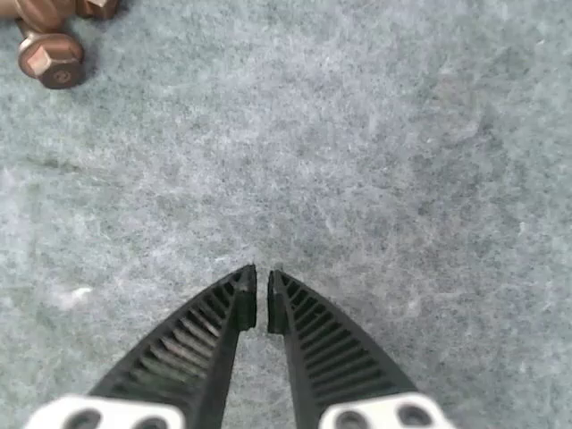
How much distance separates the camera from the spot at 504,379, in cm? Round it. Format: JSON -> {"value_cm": 13}
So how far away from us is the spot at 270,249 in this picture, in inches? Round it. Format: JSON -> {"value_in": 5}
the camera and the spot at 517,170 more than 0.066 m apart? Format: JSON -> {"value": true}
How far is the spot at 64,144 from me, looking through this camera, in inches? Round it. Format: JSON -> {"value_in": 6}
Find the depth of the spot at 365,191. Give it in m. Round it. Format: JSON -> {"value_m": 0.14}
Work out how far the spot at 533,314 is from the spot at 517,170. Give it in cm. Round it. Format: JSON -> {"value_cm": 5}
